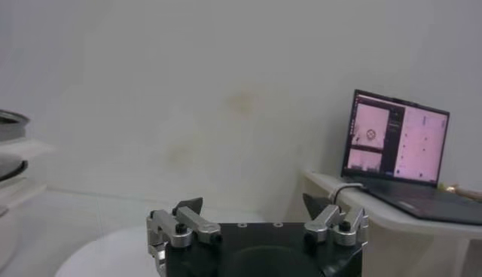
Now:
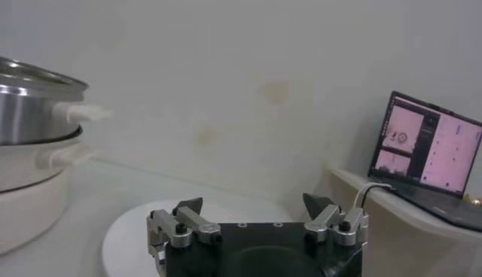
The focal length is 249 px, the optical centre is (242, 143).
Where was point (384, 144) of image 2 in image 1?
[353, 142]
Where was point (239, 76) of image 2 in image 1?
[201, 91]
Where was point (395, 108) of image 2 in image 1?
[359, 105]
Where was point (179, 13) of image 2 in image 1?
[132, 35]
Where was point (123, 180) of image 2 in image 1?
[88, 210]
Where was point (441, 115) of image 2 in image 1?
[406, 108]
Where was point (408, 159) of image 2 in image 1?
[379, 155]
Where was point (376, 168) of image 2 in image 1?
[349, 167]
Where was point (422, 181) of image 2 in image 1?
[395, 174]
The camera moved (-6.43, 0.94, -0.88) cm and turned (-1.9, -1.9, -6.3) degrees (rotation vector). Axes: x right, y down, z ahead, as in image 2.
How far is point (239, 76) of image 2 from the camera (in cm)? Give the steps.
In image 1: (201, 91)
Lens distortion: small
With the camera's turn undone = (201, 91) rotated by (1.9, 1.9, 6.3) degrees = (216, 79)
Parallax in x = 216 - 239 = -23 px
Pixels from centre = 216 - 242 = -26 px
Depth = (focal length × move right - pixels from centre × move ahead) / parallax = (249 × (-6.43) - (-26) × (-0.88)) / (-23) = (-1601.07 - 22.88) / (-23) = -1623.95 / (-23) = 70.6 cm
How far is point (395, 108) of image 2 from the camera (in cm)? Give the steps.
In image 1: (359, 105)
Lens distortion: small
With the camera's turn undone = (359, 105) rotated by (1.9, 1.9, 6.3) degrees = (374, 110)
Parallax in x = 374 - 395 = -21 px
Pixels from centre = 374 - 242 = 132 px
Depth = (focal length × move right - pixels from centre × move ahead) / parallax = (249 × (-6.43) - 132 × (-0.88)) / (-21) = (-1601.07 - (-116.16)) / (-21) = -1484.91 / (-21) = 70.7 cm
